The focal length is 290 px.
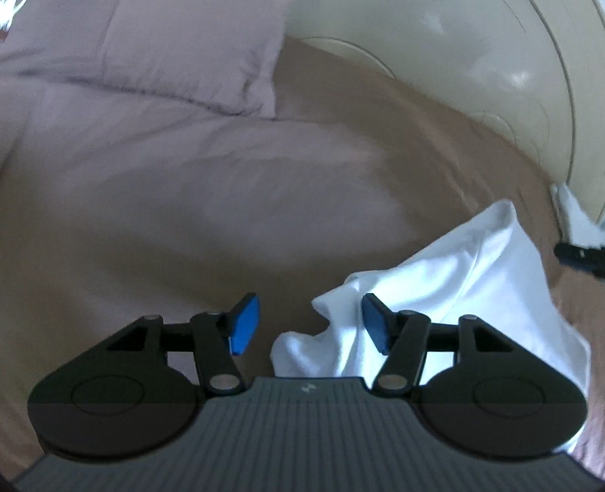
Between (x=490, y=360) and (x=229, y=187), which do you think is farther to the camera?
(x=229, y=187)

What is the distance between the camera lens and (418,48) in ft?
1.44

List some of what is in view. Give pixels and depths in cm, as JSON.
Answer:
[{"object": "garment", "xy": [449, 295], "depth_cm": 17.4}]

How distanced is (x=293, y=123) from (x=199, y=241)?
6.40 inches

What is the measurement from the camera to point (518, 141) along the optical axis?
1.686 feet

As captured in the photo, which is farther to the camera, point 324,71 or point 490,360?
point 324,71

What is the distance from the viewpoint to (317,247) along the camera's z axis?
19.4 cm

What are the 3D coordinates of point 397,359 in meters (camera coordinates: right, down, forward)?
(0.026, 0.031, 0.072)

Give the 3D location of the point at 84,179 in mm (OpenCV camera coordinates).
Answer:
(-160, -49, 162)

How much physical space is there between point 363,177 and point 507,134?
54.0cm

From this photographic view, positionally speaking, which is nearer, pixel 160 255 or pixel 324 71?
pixel 160 255

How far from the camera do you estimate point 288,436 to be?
0.05m

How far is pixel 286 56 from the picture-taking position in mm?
379

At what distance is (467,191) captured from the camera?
12.61 inches

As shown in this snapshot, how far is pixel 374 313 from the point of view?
122mm

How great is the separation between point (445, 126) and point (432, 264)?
0.37 meters

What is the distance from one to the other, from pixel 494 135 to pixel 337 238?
21.97 inches

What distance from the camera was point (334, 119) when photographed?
303 mm
